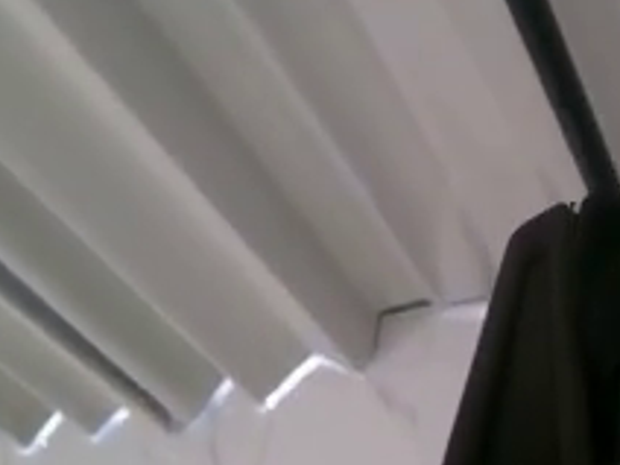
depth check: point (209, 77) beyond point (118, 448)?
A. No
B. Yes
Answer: A
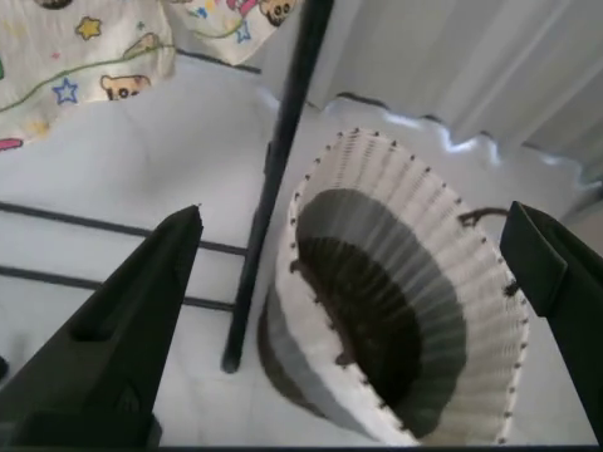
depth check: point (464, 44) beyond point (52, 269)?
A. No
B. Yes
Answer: B
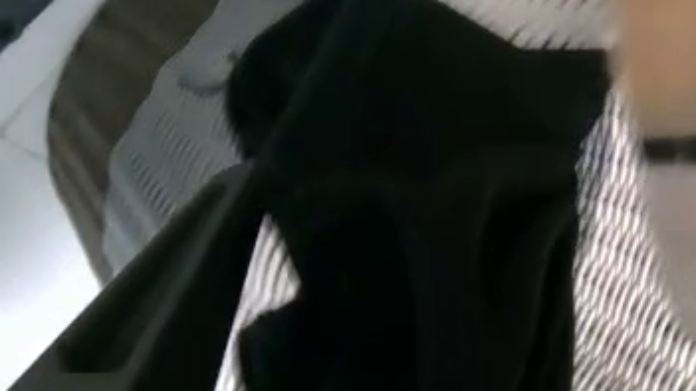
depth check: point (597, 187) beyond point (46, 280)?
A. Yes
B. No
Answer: B
